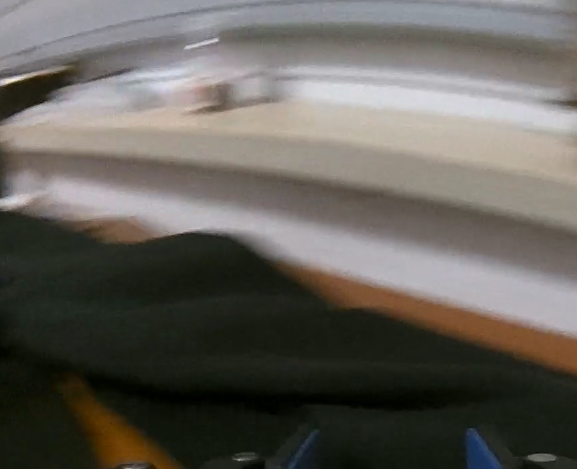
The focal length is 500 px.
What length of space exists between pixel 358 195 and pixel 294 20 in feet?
0.593

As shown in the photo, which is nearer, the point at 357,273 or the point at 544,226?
the point at 544,226

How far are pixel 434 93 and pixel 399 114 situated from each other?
44 millimetres

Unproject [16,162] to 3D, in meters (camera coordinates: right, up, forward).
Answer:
(-0.384, 0.113, 0.624)

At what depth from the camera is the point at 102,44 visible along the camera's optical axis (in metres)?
0.578

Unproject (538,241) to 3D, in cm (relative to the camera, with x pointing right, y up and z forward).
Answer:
(15.6, -0.1, 28.9)

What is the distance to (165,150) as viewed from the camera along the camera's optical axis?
400 millimetres

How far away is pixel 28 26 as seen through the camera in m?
0.670

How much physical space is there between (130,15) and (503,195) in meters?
0.482

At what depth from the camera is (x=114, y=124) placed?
43.3cm

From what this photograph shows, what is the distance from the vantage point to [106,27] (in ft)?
1.855

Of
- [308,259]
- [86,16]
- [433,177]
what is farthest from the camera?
[86,16]

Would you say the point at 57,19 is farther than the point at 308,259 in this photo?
Yes

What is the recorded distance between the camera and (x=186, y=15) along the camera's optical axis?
19.27 inches

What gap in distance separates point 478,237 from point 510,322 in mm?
61

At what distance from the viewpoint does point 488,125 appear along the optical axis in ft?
1.130

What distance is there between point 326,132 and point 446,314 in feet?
0.477

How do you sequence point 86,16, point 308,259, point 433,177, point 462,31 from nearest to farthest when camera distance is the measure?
point 433,177
point 462,31
point 308,259
point 86,16

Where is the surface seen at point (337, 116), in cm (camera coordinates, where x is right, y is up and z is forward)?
(3.5, 9.3, 38.3)

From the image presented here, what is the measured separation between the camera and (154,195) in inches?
19.35

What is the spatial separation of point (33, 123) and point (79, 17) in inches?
6.79

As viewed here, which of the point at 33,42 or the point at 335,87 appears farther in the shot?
the point at 33,42

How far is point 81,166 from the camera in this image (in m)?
0.557
